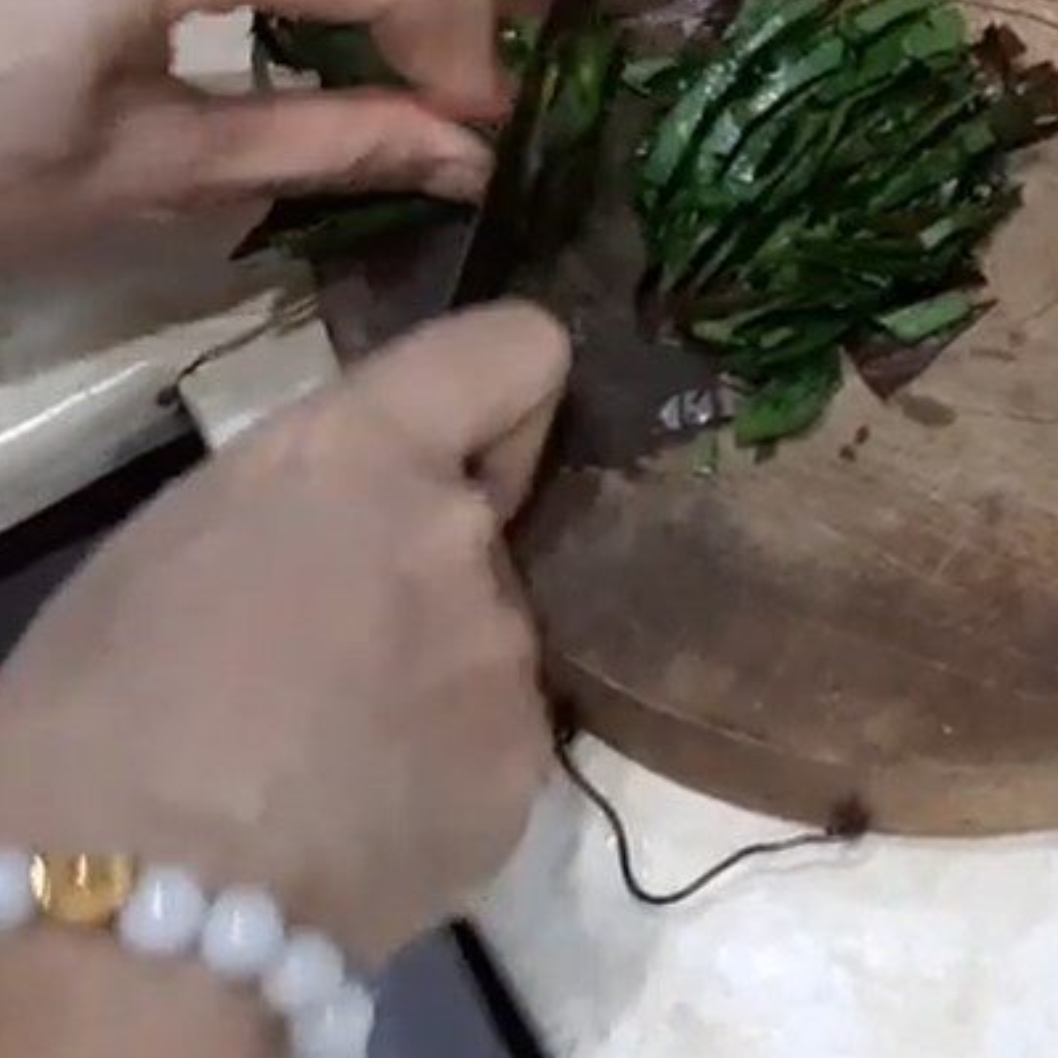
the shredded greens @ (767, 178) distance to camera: 70.9 centimeters
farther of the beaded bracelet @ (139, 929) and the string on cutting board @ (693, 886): the string on cutting board
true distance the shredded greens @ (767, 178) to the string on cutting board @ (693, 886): 12.4 centimeters
